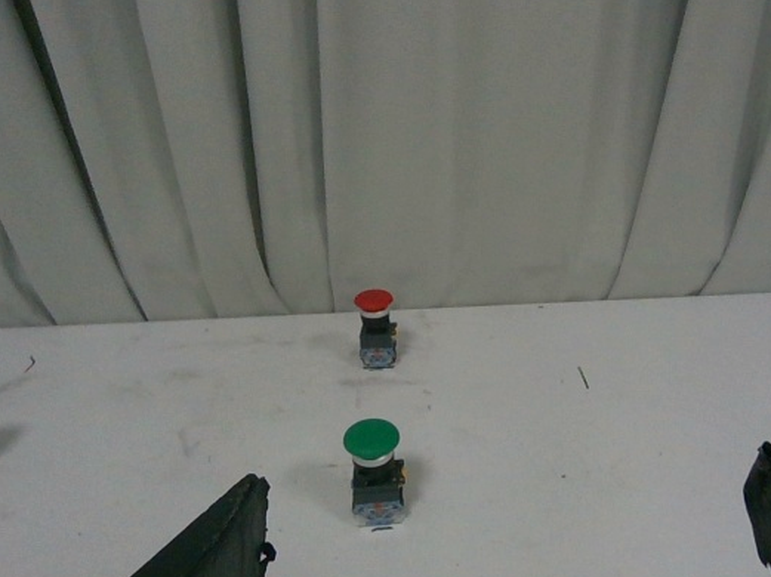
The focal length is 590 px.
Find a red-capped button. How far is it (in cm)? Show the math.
Pixel: (370, 301)
Opposite edges: (354, 301), (392, 301)
Size in pixels = 392 - 354 = 38 px
Physical size ≈ 3.8 cm
Depth = focal length · physical size / size in pixels = 590 · 3.8 / 38 = 59.0 cm
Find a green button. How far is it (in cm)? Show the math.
Pixel: (370, 440)
Opposite edges: (344, 439), (398, 439)
Size in pixels = 398 - 344 = 54 px
Physical size ≈ 3.7 cm
Depth = focal length · physical size / size in pixels = 590 · 3.7 / 54 = 40.4 cm
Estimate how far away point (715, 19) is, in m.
0.52
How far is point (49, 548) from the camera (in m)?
0.42
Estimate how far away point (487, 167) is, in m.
0.60
